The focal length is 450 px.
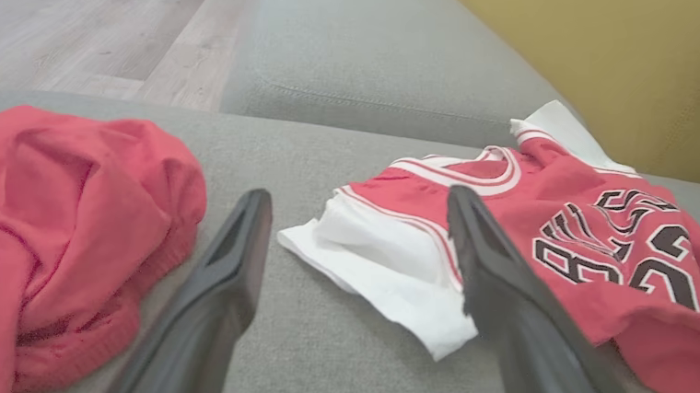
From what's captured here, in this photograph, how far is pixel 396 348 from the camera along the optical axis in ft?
0.776

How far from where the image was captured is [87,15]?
144.3 centimetres

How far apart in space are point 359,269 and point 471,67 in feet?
1.756

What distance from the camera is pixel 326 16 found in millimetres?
755

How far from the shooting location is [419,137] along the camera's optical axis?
60.9cm

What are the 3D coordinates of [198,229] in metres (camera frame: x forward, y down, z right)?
(0.276, 0.020, -0.092)

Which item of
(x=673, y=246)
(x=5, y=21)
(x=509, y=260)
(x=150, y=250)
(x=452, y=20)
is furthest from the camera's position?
(x=5, y=21)

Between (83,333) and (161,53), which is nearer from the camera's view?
(83,333)

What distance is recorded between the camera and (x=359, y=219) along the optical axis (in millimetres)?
269

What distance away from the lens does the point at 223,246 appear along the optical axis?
9.0cm

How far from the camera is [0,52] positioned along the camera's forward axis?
1137 millimetres

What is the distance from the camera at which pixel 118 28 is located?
141.4 centimetres

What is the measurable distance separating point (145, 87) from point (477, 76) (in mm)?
870

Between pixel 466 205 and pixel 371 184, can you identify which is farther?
pixel 371 184

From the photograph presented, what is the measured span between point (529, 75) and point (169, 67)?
98.0 centimetres

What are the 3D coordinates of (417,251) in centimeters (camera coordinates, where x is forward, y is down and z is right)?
(26.5, 3.2, 4.0)

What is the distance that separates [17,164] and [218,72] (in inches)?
46.42
